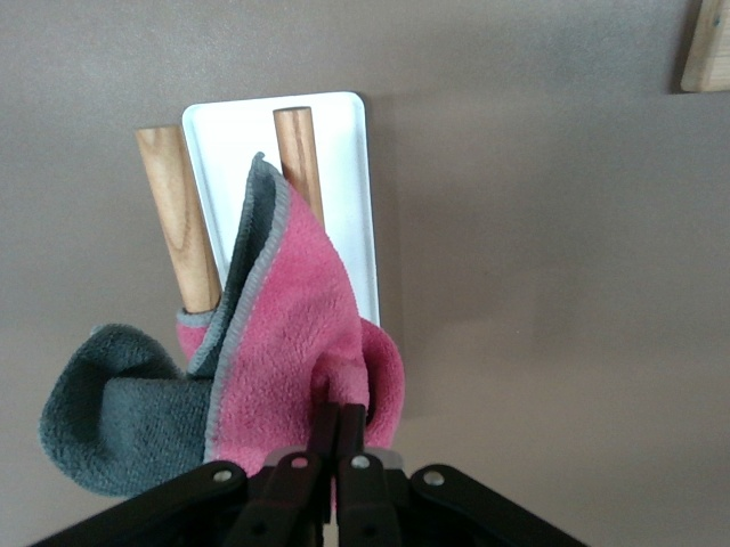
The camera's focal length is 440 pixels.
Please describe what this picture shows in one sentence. The picture shows a black gripper at a pink and grey cloth, which lies with two wooden pieces and a white tray on a plain greyish-brown surface.
What's the distance from my viewpoint to the tray @ x=342, y=171? 269 millimeters
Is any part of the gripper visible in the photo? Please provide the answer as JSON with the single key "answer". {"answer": "yes"}
Work out how far the point at x=165, y=152 is from the camera's viewpoint. 147 millimeters
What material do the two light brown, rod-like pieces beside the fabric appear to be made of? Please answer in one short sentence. They appear to be made of wood.
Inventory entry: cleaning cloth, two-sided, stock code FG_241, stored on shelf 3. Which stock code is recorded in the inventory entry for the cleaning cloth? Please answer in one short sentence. The recorded stock code is FG_241.
